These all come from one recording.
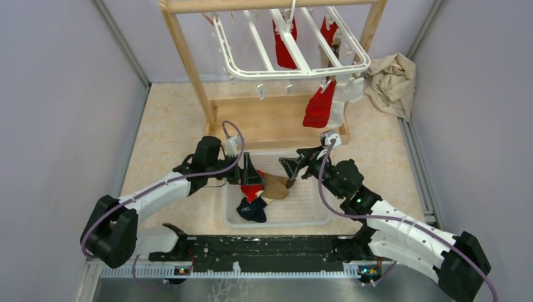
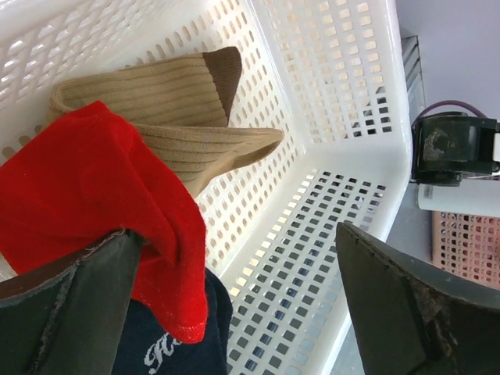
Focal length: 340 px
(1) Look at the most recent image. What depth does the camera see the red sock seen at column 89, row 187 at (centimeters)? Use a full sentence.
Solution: The image puts the red sock seen at column 89, row 187 at a depth of 14.0cm.
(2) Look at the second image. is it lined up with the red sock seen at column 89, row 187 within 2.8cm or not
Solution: No
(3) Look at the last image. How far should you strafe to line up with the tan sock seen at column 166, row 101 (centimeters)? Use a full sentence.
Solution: Seen from the wrist camera, the tan sock seen at column 166, row 101 is offset from the fingertips by 4.5cm to the left.
